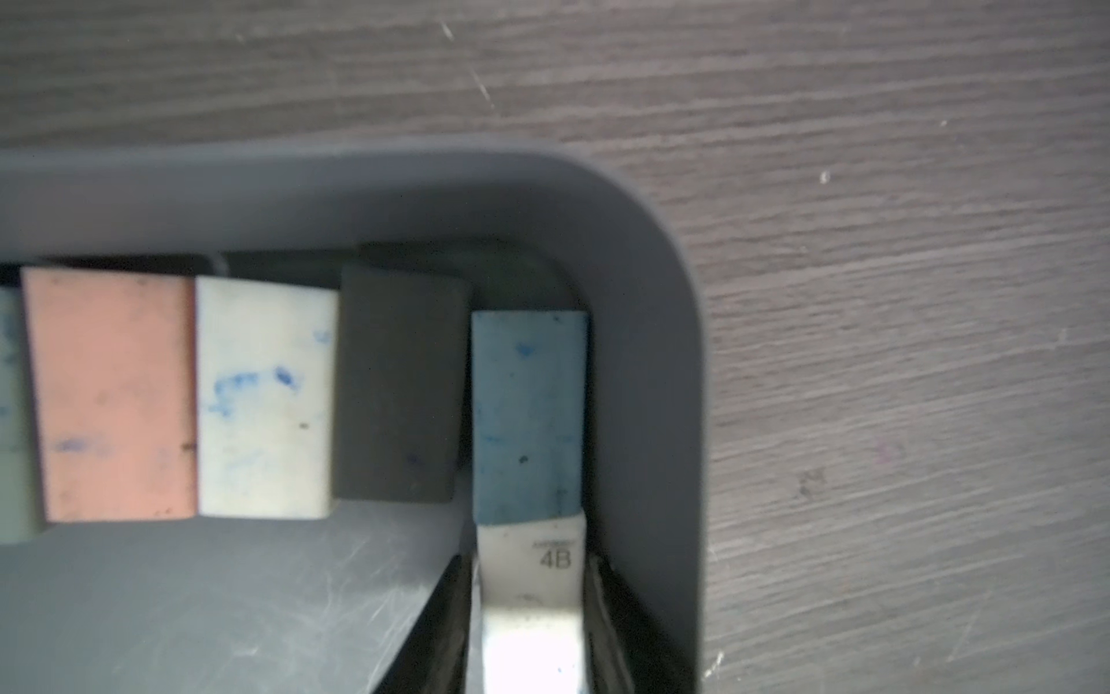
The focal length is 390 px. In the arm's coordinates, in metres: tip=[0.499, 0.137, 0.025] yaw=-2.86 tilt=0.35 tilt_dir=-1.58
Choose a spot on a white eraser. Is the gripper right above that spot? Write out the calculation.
White eraser: at (532, 578)
Spot straight below the gripper: (541, 570)
Offset right in the picture ≈ -0.002 m
Offset up in the picture ≈ 0.003 m
Picture right, in the arm's axes = (cos(yaw), sin(yaw)) = (cos(-2.86), sin(-2.86)) = (-0.961, -0.278)
Picture up, in the arm's axes = (-sin(yaw), cos(yaw)) = (0.278, -0.961)
Move = offset right · picture right + offset up · picture up = -0.002 · (-0.961, -0.278) + 0.003 · (0.278, -0.961) = (0.003, -0.002) m
New position = tip + move = (0.499, 0.137) + (0.003, -0.002) = (0.502, 0.135) m
Distance to move = √(0.003² + (-0.002)²) = 0.004 m
Lined up (within 0.02 m)? 0.004 < 0.02, so yes
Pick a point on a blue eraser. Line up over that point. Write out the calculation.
Blue eraser: at (528, 414)
Spot straight below the gripper: (541, 570)
Offset right in the picture ≈ -0.004 m
Offset up in the picture ≈ 0.038 m
Picture right, in the arm's axes = (cos(yaw), sin(yaw)) = (cos(-2.86), sin(-2.86)) = (-0.961, -0.278)
Picture up, in the arm's axes = (-sin(yaw), cos(yaw)) = (0.278, -0.961)
Move = offset right · picture right + offset up · picture up = -0.004 · (-0.961, -0.278) + 0.038 · (0.278, -0.961) = (0.014, -0.035) m
New position = tip + move = (0.499, 0.137) + (0.014, -0.035) = (0.513, 0.102) m
Distance to move = √(0.014² + (-0.035)²) = 0.038 m
Lined up before moving (within 0.02 m)? 0.038 ≥ 0.02, so no
